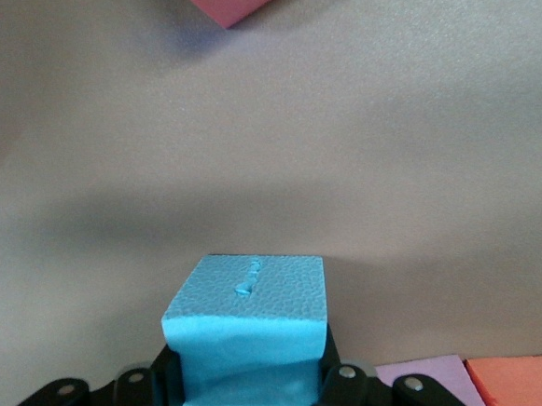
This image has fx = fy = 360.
- camera-to-pale purple block at <451, 373> distance: 17 cm
- the spot at <207, 269> vs the light blue block at <246, 328> farther: The spot at <207, 269>
- the spot at <451, 306> distance from lens: 17 cm
- the light blue block at <246, 328> ↔ the pale purple block at <451, 373> distance: 11 cm
- distance from camera to the spot at <234, 138>: 17 cm
- the spot at <140, 241> distance from viewpoint: 19 cm
- the spot at <491, 58> distance to camera: 15 cm
- closer to viewer the spot at <298, 326> vs the spot at <226, 168>: The spot at <298, 326>
